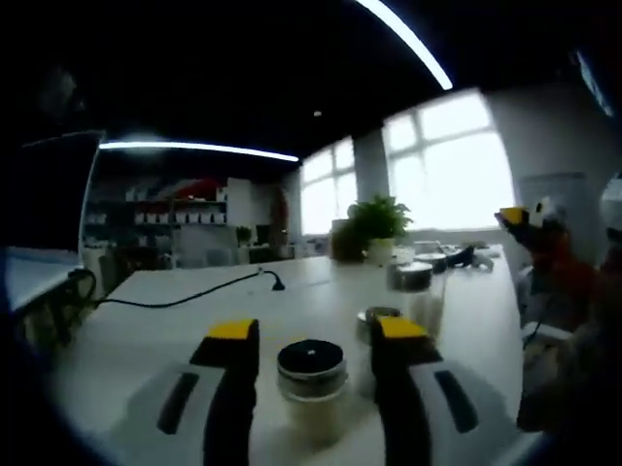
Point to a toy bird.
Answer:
(549, 262)

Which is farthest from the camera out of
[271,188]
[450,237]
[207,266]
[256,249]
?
[271,188]

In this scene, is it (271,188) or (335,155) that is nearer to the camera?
(335,155)

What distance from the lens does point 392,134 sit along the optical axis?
9.293ft

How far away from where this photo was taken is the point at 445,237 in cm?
221.7

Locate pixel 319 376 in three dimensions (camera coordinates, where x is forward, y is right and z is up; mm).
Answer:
(96, 1, -84)

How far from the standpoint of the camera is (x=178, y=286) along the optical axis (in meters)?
0.558

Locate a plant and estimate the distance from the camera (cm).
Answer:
[377, 225], 106.5 cm

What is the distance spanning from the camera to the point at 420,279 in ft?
0.647

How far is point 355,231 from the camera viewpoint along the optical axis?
1173 millimetres

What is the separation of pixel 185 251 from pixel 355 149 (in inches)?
129.40

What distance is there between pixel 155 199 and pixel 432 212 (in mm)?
5973

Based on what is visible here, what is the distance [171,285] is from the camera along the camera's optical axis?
1.817 ft

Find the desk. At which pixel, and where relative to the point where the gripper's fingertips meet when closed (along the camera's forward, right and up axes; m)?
[175,320], offset (0.179, -0.279, -0.128)

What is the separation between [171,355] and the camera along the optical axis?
0.620ft

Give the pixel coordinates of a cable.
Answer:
[188,300]

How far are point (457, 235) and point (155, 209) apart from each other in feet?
20.396

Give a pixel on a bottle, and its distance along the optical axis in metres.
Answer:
(311, 388), 0.095 metres

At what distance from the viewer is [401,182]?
9.114 feet

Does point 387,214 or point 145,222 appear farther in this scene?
point 145,222

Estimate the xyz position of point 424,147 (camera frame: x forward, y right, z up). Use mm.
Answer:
(2400, 1510, 1190)

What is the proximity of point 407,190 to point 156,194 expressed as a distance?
18.691ft
